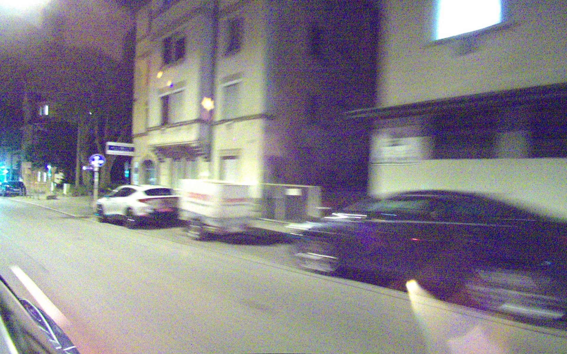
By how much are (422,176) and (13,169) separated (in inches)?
2930

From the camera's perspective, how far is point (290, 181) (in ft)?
43.2

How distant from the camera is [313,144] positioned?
13.8m

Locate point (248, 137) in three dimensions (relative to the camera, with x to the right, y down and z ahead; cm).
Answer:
(-125, -153, 1216)

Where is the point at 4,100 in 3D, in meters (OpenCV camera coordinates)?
(-31.15, -8.32, 33.42)

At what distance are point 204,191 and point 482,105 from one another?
6.79 metres

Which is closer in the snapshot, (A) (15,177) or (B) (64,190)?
(B) (64,190)

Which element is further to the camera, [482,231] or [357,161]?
[357,161]

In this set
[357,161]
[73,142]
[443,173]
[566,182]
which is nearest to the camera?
[566,182]

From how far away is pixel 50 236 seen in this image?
8.92m

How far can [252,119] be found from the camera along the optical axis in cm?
1194

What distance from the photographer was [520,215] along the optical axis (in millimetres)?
3413

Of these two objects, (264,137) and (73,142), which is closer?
(264,137)

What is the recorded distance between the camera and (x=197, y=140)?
1330cm

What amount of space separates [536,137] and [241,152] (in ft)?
36.4

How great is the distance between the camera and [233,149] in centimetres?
1276

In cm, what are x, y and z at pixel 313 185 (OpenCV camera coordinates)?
(168, 44, 1447)

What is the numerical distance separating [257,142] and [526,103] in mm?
8256

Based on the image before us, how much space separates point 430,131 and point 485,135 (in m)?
5.91

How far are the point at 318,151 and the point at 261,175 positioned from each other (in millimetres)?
3763

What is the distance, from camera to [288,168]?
512 inches

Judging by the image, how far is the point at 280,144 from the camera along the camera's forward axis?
12591 millimetres

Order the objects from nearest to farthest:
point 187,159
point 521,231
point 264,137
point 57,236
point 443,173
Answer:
point 521,231, point 443,173, point 57,236, point 264,137, point 187,159
